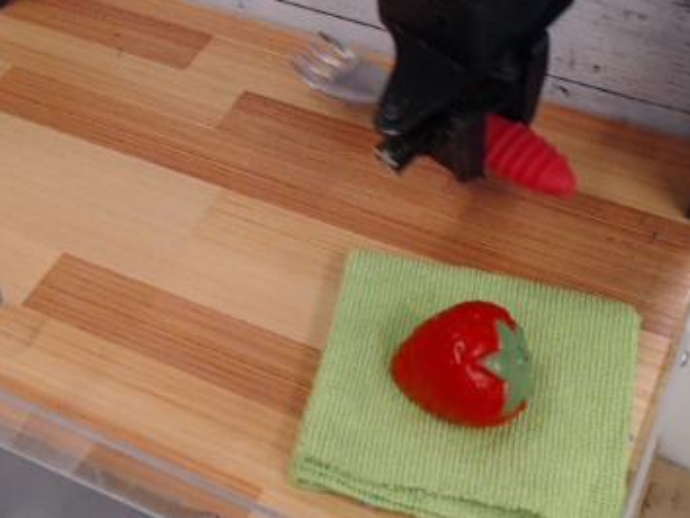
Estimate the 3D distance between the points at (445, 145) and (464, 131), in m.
0.012
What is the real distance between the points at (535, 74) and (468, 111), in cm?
4.0
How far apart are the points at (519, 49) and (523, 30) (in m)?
0.018
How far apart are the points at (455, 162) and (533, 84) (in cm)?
4.3
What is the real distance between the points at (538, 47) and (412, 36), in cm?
4.9
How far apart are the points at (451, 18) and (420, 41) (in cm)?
2.4
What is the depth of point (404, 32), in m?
0.424
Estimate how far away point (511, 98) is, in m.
0.462
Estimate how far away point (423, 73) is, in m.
0.413
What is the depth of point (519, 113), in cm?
46.6
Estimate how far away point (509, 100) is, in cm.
46.4
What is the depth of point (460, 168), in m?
0.448
